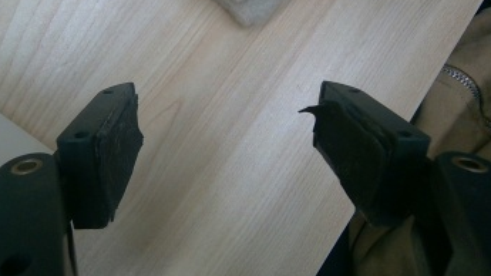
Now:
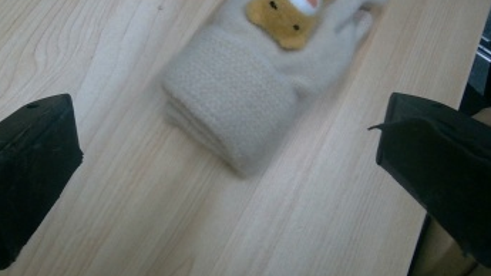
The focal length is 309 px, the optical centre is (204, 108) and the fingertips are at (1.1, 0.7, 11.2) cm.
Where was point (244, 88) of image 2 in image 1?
out of view
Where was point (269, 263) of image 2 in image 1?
[259, 115]
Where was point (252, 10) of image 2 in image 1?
out of view
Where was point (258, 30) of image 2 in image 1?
out of view
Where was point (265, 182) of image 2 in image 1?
[265, 35]
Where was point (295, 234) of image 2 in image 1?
[289, 90]
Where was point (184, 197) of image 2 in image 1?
[176, 41]
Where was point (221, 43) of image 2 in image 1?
out of view
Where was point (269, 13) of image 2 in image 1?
out of view
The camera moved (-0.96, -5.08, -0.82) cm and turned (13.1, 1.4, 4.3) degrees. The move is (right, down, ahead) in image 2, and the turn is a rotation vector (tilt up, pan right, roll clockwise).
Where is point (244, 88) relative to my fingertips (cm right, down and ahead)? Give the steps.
Same point in image 1: out of view, so can't triangulate
Estimated depth ≈ 17.5 cm
Right of the camera = (x − centre x) × depth ÷ focal length = (244 − 204) × 17.5 ÷ 309 = 2.3 cm
Down from the camera = (y − centre y) × depth ÷ focal length = (88 − 108) × 17.5 ÷ 309 = -1.1 cm
From the fingertips = (right, down, depth) − fingertips = (2.3, -1.1, 17.5) − (1.1, 0.7, 11.2) = (1.2, -1.8, 6.3) cm
Between the fingers? no
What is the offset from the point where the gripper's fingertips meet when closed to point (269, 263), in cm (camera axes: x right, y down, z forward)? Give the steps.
Same point in image 1: (259, 115)
Lens distortion: small
Corrected for the turn = (259, 115) rotated by (-13.1, -1.4, -4.3) degrees = (256, 183)
Shift in y = 183 − 263 = -80 px
Pixels from centre = 183 − 108 = 75 px
Depth = (focal length × move down − pixels from centre × move ahead) ÷ shift = (309 × (-5.08) − 75 × (-0.82)) ÷ (-80) = (-1569.72 − (-61.5)) ÷ (-80) = -1508.22 ÷ (-80) = 18.9 cm
Right of the camera = (x − centre x) × depth ÷ focal length = (269 − 204) × 18.9 ÷ 309 = 4.0 cm
Down from the camera = (y − centre y) × depth ÷ focal length = (263 − 108) × 18.9 ÷ 309 = 9.5 cm
From the fingertips = (right, down, depth) − fingertips = (4.0, 9.5, 18.9) − (1.1, 0.7, 11.2) = (2.9, 8.8, 7.7) cm
Between the fingers? no
